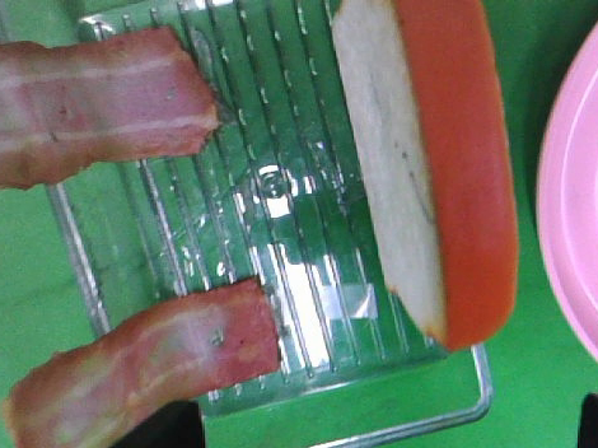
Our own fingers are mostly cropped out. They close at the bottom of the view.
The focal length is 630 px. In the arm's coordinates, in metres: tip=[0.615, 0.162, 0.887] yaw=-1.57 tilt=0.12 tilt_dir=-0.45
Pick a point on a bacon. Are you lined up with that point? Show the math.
Bacon: pixel (127, 96)
Going straight down, the gripper lands at: (364, 262)
Error right in the picture ≈ -0.093 m
Error up in the picture ≈ 0.066 m
Picture right, in the arm's axes = (cos(yaw), sin(yaw)) = (cos(-1.57), sin(-1.57)) = (0.001, -1.000)
Picture up, in the arm's axes = (-sin(yaw), cos(yaw)) = (1.000, 0.001)
Move = error right · picture right + error up · picture up = -0.093 · (0.001, -1.000) + 0.066 · (1.000, 0.001) = (0.066, 0.093) m
Goal = tip + move = (0.615, 0.162) + (0.066, 0.093) = (0.681, 0.255) m
Length of the move = √(0.066² + 0.093²) = 0.114 m
Lined up (within 0.02 m)? 0.114 ≥ 0.02, so no
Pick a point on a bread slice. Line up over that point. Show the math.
Bread slice: pixel (449, 171)
Going straight down, the gripper lands at: (364, 262)
Error right in the picture ≈ 0.011 m
Error up in the picture ≈ 0.051 m
Picture right, in the arm's axes = (cos(yaw), sin(yaw)) = (cos(-1.57), sin(-1.57)) = (0.001, -1.000)
Picture up, in the arm's axes = (-sin(yaw), cos(yaw)) = (1.000, 0.001)
Move = error right · picture right + error up · picture up = 0.011 · (0.001, -1.000) + 0.051 · (1.000, 0.001) = (0.051, -0.011) m
Goal = tip + move = (0.615, 0.162) + (0.051, -0.011) = (0.666, 0.151) m
Length of the move = √(0.051² + (-0.011)²) = 0.052 m
Lined up before moving (within 0.02 m)? 0.052 ≥ 0.02, so no
